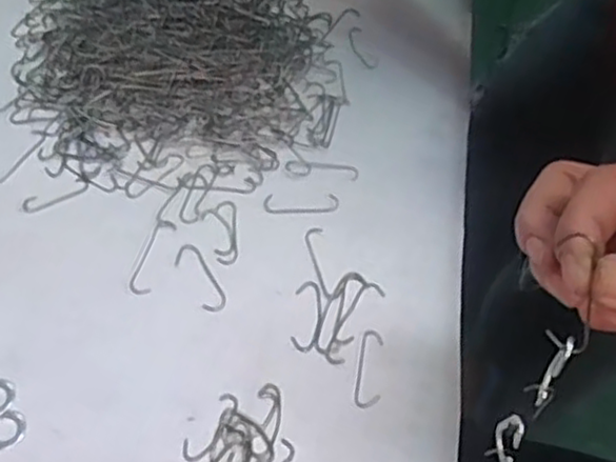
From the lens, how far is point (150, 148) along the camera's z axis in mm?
451

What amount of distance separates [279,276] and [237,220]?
1.74 inches

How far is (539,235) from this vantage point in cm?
24.3

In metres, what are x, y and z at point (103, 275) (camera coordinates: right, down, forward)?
(-0.113, 0.024, 0.404)

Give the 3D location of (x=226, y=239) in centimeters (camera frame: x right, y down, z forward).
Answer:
(-4.6, 0.5, 41.8)

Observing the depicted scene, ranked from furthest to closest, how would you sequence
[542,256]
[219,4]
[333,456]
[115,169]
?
[219,4] > [115,169] > [333,456] > [542,256]

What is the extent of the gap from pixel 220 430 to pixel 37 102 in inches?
9.79

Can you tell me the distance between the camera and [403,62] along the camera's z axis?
0.49 metres

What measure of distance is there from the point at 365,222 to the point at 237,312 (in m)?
0.09

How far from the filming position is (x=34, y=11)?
516mm

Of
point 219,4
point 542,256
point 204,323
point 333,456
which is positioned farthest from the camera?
point 219,4

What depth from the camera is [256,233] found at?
42.1 centimetres

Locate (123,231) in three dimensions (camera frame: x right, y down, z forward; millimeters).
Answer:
(-106, 0, 419)

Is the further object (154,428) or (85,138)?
(85,138)

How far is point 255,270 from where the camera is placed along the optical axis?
0.41 metres

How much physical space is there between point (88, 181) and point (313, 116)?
0.14 metres

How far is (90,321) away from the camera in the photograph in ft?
1.27

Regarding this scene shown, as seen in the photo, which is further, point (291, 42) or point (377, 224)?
point (291, 42)

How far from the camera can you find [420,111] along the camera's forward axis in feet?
1.54

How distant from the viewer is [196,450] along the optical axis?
1.158 feet

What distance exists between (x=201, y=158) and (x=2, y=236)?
123 mm

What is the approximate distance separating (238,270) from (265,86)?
136mm

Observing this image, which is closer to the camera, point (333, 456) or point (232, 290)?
point (333, 456)
